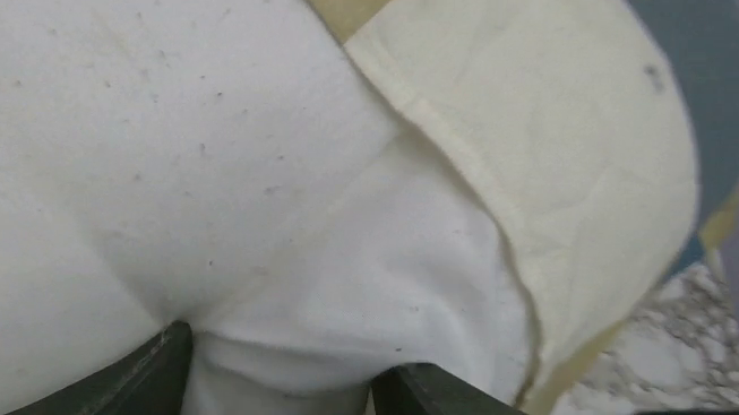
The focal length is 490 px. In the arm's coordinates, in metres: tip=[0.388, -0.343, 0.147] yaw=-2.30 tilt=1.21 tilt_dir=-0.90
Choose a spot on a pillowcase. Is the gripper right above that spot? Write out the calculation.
Pillowcase: at (566, 187)
Going straight down, the gripper lands at: (279, 333)
Gap right in the image: about 0.064 m
Gap up in the image: about 0.036 m
Image right, in the arm's axes = (cos(yaw), sin(yaw)) = (cos(-2.30), sin(-2.30)) = (-0.666, -0.746)
Image up, in the arm's axes = (-sin(yaw), cos(yaw)) = (0.746, -0.666)
Move = gap right * image right + gap up * image up = 0.064 * (-0.666, -0.746) + 0.036 * (0.746, -0.666) = (-0.016, -0.072) m
Target = tip + move = (0.388, -0.343) + (-0.016, -0.072) = (0.372, -0.415) m
Distance to move = sqrt((-0.016)^2 + (-0.072)^2) = 0.074 m
Lined up (within 0.02 m)? 0.074 >= 0.02, so no
